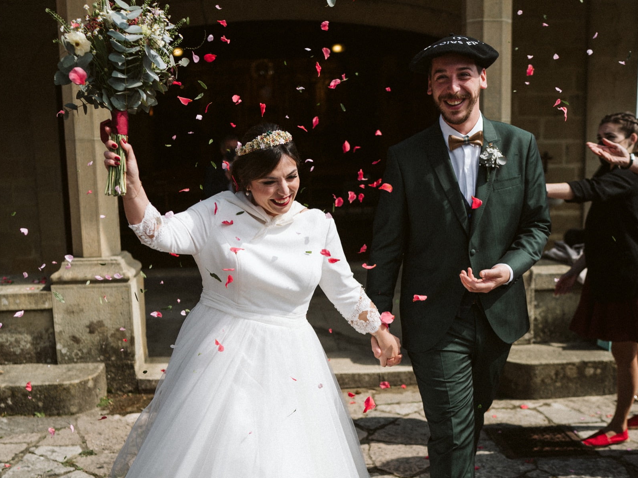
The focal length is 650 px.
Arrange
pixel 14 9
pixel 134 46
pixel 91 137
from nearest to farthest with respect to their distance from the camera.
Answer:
1. pixel 134 46
2. pixel 91 137
3. pixel 14 9

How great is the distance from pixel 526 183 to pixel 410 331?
2.69ft

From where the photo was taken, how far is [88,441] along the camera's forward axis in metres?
4.14

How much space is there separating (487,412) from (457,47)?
277cm

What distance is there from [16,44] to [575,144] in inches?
243

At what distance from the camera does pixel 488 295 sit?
2.80 meters

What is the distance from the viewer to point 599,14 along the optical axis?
7007 millimetres

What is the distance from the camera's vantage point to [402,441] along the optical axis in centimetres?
412

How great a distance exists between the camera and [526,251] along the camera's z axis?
9.17ft

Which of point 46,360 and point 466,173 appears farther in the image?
point 46,360

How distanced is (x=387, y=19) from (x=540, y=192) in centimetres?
477

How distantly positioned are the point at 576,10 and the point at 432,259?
17.8ft

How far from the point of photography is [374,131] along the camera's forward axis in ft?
36.7

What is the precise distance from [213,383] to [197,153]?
28.9ft

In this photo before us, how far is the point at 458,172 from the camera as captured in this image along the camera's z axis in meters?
2.87

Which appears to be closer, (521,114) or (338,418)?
(338,418)

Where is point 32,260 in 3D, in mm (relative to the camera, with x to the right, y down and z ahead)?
(-3226, 240, 7348)

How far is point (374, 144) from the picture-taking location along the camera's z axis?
37.2 feet

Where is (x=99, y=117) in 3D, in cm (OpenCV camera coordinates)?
(-160, -88, 477)

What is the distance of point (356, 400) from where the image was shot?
4.77 m

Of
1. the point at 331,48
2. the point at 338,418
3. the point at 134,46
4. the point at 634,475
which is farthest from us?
the point at 331,48

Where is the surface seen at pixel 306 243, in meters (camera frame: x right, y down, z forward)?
(-0.05, 0.02, 2.69)

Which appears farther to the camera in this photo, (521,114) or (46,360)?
(521,114)
